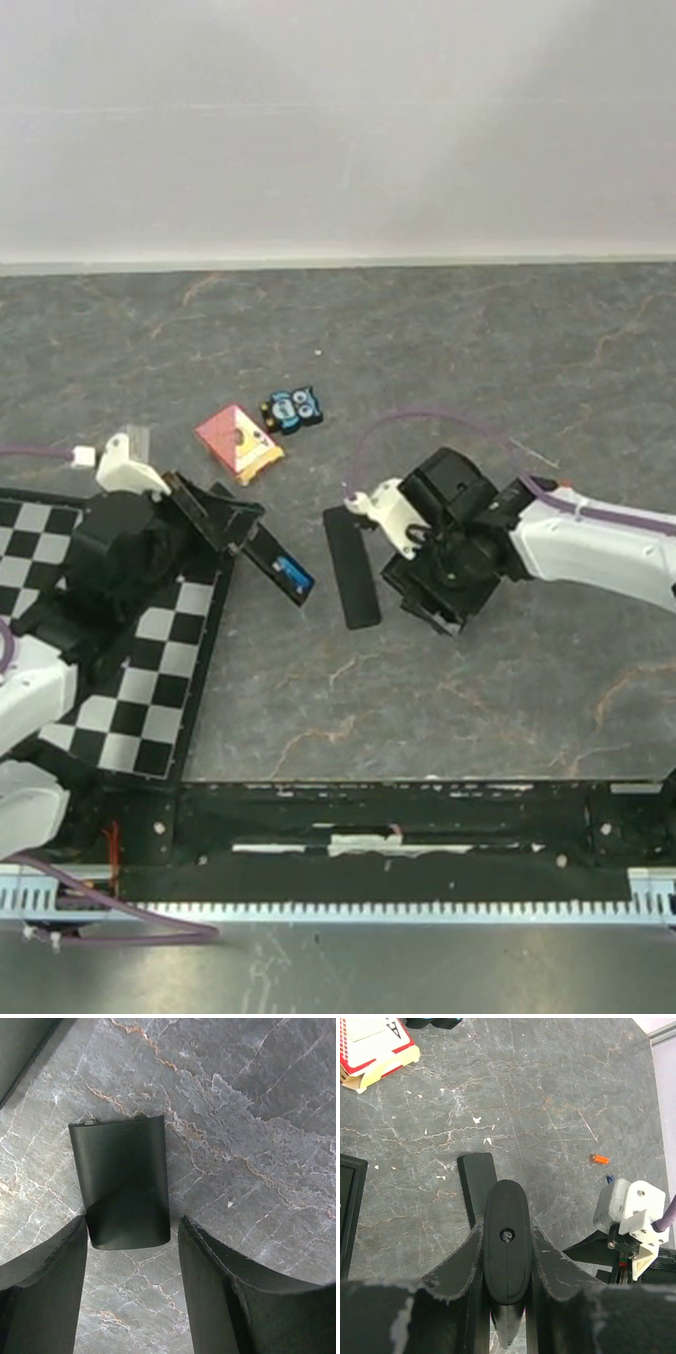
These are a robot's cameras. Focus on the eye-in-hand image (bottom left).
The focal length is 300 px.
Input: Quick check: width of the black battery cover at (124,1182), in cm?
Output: 3.8 cm
